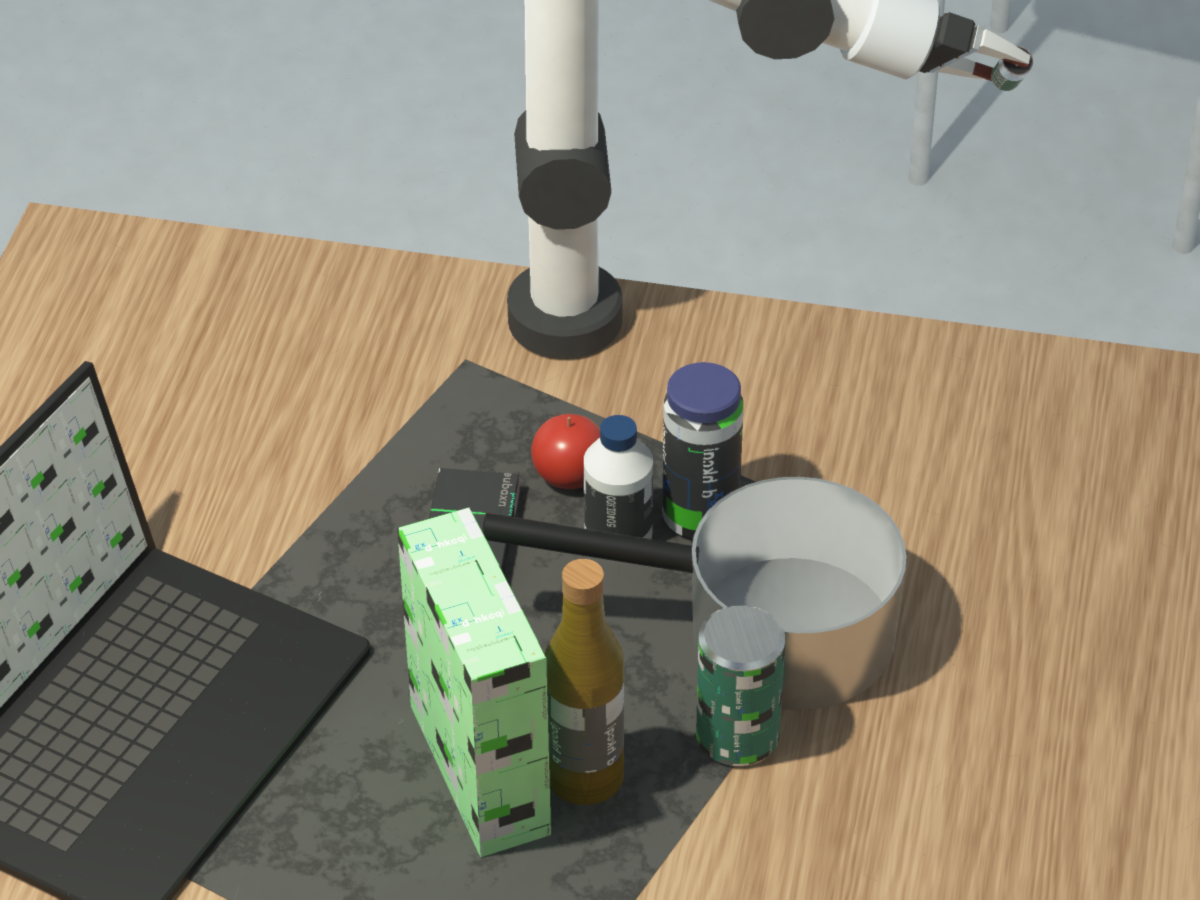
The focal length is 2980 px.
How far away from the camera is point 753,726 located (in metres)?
2.29

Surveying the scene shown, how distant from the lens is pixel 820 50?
4.39m

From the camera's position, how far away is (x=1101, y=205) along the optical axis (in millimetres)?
4133

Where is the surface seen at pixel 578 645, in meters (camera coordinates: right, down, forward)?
(-0.016, 0.144, 2.190)

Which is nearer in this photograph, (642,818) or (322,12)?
(642,818)

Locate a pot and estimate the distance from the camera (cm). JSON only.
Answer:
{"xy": [776, 569], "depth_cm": 247.2}

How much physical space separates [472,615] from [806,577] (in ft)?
1.31

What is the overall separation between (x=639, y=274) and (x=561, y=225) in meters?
1.48

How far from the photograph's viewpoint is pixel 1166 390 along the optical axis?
262.9 cm

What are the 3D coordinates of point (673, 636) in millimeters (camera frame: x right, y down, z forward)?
(60, 152, 2425)

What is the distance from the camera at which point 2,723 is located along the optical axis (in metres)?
2.35

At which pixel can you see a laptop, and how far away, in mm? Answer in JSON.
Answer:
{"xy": [131, 672], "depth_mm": 2384}

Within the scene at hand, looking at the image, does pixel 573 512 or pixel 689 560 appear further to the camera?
pixel 573 512

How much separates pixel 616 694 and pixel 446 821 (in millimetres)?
178

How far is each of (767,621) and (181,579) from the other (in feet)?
1.67

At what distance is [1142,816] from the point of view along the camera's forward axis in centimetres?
229.3

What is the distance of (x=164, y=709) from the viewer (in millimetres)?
2356

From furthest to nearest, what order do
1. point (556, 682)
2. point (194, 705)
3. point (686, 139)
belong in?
point (686, 139) > point (194, 705) > point (556, 682)

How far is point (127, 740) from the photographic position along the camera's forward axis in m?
2.33
